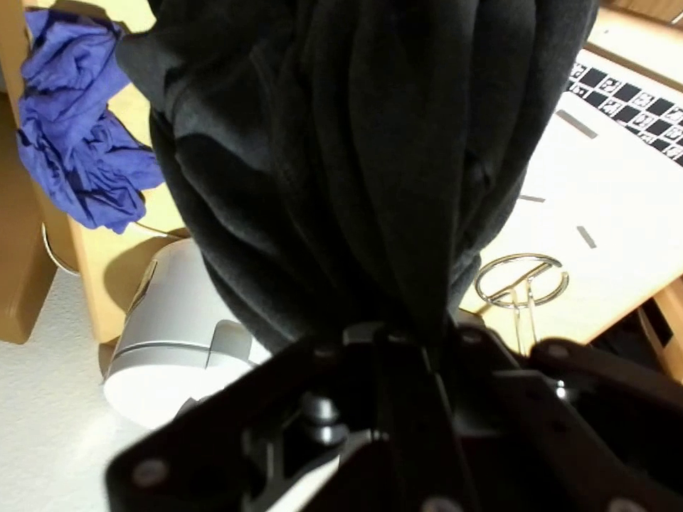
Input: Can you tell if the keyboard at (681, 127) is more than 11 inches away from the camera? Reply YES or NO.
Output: YES.
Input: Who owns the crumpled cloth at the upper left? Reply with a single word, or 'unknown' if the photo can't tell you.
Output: Unknown
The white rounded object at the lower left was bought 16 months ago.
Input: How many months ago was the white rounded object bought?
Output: 16 months ago
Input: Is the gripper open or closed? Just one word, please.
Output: Closed
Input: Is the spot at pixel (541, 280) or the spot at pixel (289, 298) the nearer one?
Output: The spot at pixel (289, 298).
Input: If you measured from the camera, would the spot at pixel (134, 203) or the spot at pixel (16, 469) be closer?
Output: The spot at pixel (134, 203).
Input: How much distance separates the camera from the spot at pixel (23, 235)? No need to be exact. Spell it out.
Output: Forty inches.
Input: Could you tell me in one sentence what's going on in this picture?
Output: A dark gripper is holding up a piece of black fabric above a pale wooden table, with a crumpled blue-purple cloth, a white rounded container-like object and a black-and-white checkered strip around it.
